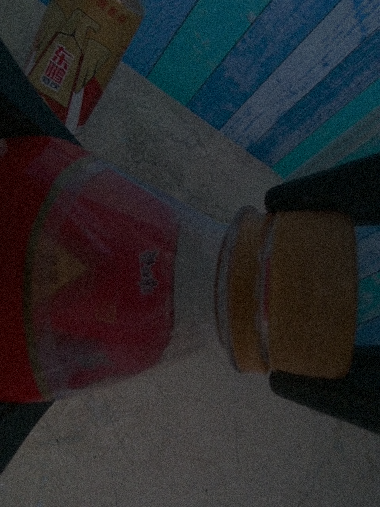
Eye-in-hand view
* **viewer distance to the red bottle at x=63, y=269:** 6.0 centimeters
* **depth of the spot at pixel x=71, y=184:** 6.4 centimeters
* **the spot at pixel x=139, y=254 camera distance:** 6.6 centimeters
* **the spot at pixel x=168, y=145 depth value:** 47.0 centimeters
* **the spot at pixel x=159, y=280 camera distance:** 6.8 centimeters
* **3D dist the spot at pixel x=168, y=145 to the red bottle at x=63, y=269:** 44.4 centimeters
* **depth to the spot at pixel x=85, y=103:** 29.5 centimeters
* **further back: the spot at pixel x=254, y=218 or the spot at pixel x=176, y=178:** The spot at pixel x=176, y=178
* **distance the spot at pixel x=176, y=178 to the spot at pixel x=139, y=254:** 38.4 centimeters
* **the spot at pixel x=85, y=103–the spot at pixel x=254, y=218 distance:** 28.7 centimeters
